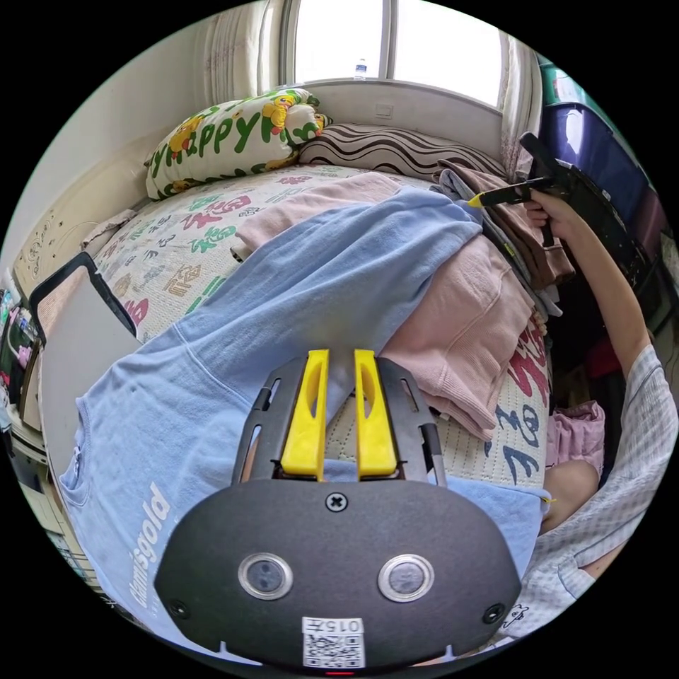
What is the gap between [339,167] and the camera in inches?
25.29

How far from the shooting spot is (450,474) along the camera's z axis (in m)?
0.147

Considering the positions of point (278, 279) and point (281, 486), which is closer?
point (281, 486)

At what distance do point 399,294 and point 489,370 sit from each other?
0.420 ft

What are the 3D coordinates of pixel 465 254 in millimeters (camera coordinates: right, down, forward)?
(136, -101, 182)

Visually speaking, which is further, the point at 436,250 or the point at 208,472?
the point at 436,250

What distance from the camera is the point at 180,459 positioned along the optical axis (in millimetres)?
119

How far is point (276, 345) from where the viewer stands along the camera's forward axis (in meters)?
0.160

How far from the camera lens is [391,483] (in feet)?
0.160

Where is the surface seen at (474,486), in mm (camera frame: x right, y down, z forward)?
(110, 118, 120)

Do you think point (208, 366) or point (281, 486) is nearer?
point (281, 486)

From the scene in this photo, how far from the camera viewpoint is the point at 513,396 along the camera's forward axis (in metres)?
0.182

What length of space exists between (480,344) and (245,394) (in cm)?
23.0

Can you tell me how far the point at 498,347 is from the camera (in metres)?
0.178

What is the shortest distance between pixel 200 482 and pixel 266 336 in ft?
0.440

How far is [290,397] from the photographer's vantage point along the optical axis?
85 mm

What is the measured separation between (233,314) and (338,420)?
5.74 inches

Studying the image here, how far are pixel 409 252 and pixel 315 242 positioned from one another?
93mm

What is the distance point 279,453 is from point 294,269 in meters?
0.165

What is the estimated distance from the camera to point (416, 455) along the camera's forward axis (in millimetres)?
62

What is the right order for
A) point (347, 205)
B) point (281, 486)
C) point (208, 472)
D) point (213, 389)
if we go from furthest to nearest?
point (347, 205) → point (213, 389) → point (208, 472) → point (281, 486)

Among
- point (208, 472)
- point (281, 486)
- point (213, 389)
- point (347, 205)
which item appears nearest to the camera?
point (281, 486)

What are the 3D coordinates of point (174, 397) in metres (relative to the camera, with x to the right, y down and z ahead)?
(-0.158, 0.048, 0.143)
